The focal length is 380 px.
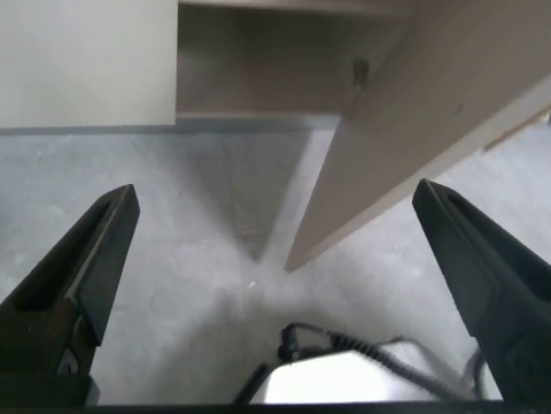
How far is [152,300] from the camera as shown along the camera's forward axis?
73.8 centimetres

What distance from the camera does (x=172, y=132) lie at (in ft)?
2.924

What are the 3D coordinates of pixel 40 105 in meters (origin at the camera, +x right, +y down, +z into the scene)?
(-0.430, -0.186, 0.643)

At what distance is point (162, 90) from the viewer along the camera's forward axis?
668 mm

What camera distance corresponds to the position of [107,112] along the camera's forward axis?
697 mm

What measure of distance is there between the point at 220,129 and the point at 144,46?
1.175 feet

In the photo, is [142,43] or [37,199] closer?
[142,43]

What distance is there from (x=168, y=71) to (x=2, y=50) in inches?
9.68

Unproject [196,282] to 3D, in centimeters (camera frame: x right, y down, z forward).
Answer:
(-16.9, 16.1, 77.2)

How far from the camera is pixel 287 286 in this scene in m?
0.814

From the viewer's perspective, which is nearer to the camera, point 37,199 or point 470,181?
point 37,199

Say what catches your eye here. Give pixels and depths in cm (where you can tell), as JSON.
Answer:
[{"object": "floor", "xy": [177, 242], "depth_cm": 79.5}, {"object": "open cabinet door", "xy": [424, 127]}]

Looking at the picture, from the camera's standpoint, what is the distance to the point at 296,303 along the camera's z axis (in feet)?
2.640

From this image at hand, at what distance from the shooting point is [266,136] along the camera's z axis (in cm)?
95.1

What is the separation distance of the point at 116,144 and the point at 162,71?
0.298 meters

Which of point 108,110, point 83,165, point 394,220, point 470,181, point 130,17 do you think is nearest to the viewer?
point 130,17

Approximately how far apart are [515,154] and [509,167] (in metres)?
0.061

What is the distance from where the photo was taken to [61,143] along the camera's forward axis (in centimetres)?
81.4
